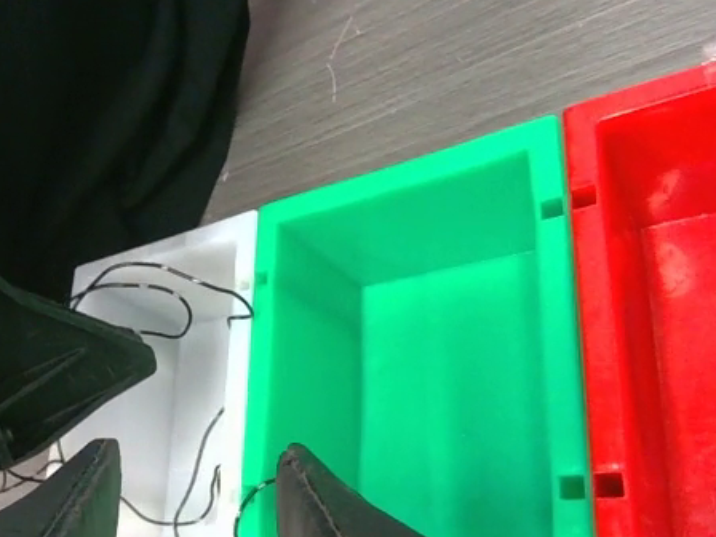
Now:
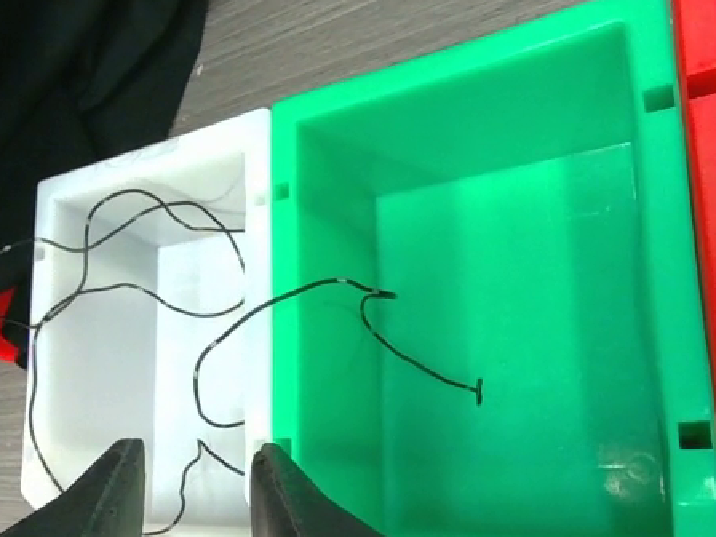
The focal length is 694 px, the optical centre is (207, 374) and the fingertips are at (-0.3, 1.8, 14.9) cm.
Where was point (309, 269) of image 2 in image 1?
[282, 344]
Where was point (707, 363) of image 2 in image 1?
[584, 426]
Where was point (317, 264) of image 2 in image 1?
[290, 341]
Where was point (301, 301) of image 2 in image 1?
[273, 370]
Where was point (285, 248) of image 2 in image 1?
[263, 326]
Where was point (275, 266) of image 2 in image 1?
[253, 341]
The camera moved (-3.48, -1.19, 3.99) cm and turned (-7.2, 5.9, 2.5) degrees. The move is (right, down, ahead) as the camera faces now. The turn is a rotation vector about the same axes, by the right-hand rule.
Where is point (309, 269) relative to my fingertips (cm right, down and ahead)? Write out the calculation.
In image 1: (282, 344)
Lens distortion: small
With the camera's turn undone = (282, 344) rotated by (7.2, -5.9, -2.5) degrees = (207, 254)
Shift in x = 207 - 309 = -102 px
Pixels from centre = 207 - 207 = 0 px
Depth = (focal length * move right - pixels from centre * move ahead) / shift = (694 * (-3.48) - 0 * 3.99) / (-102) = (-2415.12 - 0) / (-102) = -2415.12 / (-102) = 23.7 cm
Right of the camera = (x - centre x) * depth / focal length = (309 - 207) * 23.7 / 694 = 3.5 cm
Down from the camera = (y - centre y) * depth / focal length = (269 - 374) * 23.7 / 694 = -3.6 cm
From the fingertips = (right, down, depth) - fingertips = (3.5, -3.6, 23.7) - (-0.3, 1.8, 14.9) = (3.8, -5.4, 8.8) cm
Would the fingertips close on that exact spot? no
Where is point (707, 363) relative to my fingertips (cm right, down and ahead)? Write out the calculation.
In image 1: (584, 426)
Lens distortion: small
With the camera's turn undone = (584, 426) rotated by (7.2, -5.9, -2.5) degrees = (496, 324)
Shift in x = 496 - 707 = -211 px
Pixels from centre = 496 - 207 = 289 px
Depth = (focal length * move right - pixels from centre * move ahead) / shift = (694 * (-3.48) - 289 * 3.99) / (-211) = (-2415.12 - 1153.11) / (-211) = -3568.23 / (-211) = 16.9 cm
Right of the camera = (x - centre x) * depth / focal length = (707 - 207) * 16.9 / 694 = 12.2 cm
Down from the camera = (y - centre y) * depth / focal length = (363 - 374) * 16.9 / 694 = -0.3 cm
From the fingertips = (right, down, depth) - fingertips = (12.2, -0.3, 16.9) - (-0.3, 1.8, 14.9) = (12.5, -2.1, 2.0) cm
Would the fingertips close on that exact spot? no
